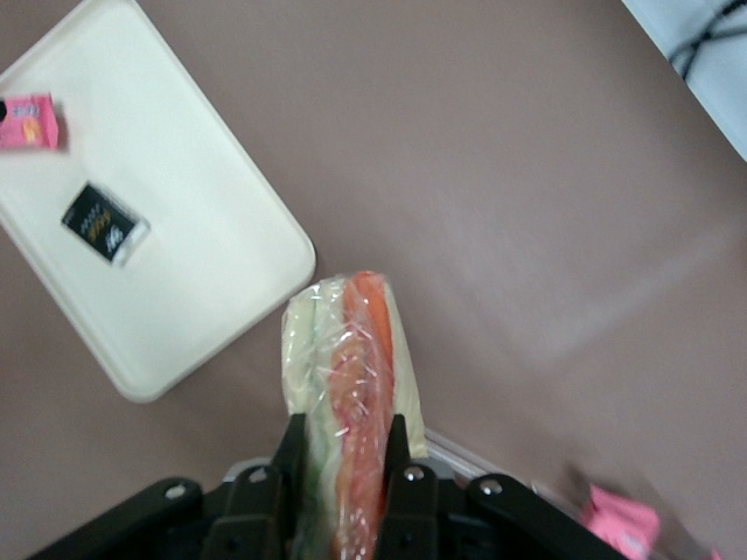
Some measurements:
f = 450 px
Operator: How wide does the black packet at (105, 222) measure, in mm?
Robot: 53 millimeters
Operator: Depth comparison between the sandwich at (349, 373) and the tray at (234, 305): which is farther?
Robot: the tray
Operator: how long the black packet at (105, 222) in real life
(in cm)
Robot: 7.5 centimeters
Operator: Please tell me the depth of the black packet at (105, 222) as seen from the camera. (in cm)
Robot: 46.2 centimeters
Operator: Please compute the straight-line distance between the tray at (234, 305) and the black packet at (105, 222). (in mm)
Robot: 156 millimeters
